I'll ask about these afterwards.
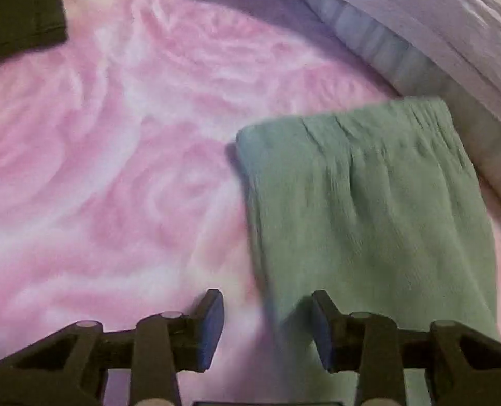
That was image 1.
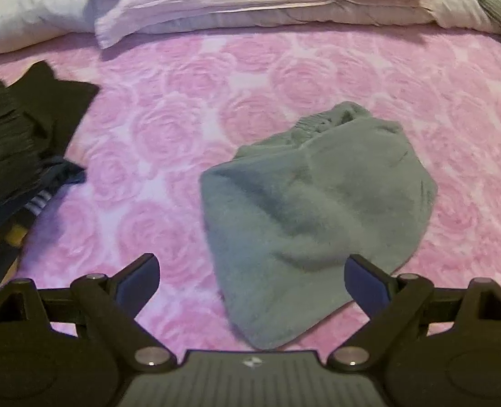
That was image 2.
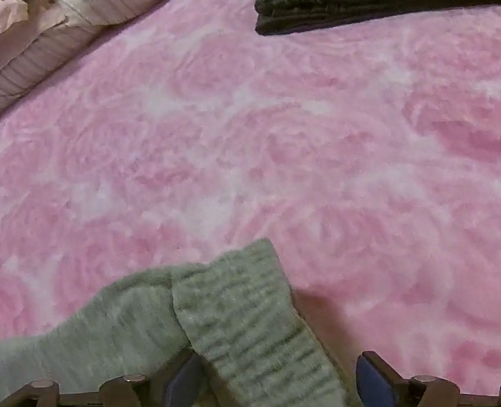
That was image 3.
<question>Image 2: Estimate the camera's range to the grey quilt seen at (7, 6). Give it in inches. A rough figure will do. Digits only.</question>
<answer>22</answer>
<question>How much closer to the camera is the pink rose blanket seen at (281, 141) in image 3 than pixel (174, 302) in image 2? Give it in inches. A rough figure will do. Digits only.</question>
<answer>4</answer>
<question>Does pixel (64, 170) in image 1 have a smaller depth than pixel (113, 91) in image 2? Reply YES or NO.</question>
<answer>YES</answer>
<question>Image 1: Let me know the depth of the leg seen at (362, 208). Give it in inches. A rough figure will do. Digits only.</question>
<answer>7</answer>
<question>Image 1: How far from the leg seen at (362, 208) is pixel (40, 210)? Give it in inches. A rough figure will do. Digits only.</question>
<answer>6</answer>
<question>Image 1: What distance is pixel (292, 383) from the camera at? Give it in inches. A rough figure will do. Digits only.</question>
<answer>6</answer>
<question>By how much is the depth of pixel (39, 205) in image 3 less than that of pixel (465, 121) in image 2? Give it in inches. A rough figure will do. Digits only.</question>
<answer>8</answer>
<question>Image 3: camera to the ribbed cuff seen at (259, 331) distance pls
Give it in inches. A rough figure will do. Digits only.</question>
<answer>6</answer>
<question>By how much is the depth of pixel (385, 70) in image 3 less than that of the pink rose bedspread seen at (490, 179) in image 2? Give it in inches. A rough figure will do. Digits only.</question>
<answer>7</answer>
